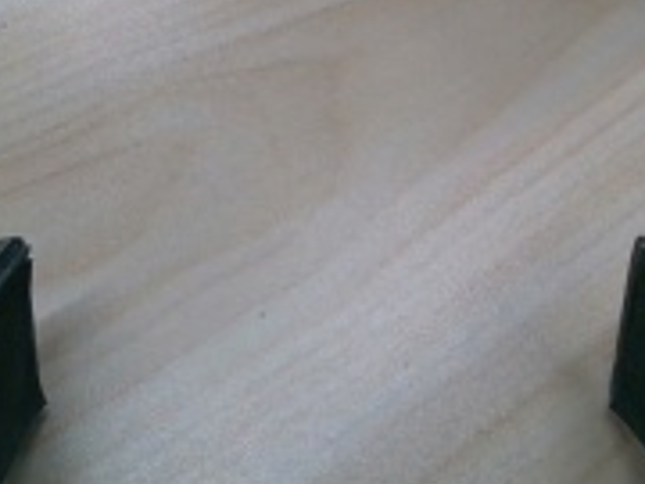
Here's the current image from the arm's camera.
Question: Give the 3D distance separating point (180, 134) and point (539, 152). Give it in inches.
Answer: The distance is about 2.3 in.

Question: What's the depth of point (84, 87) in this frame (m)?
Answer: I'd say 0.127 m.

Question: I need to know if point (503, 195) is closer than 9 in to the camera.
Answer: yes

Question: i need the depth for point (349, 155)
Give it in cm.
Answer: Looks like 12.6 cm.

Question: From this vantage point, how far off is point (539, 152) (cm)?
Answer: 13.0 cm or so.

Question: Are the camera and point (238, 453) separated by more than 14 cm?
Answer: no

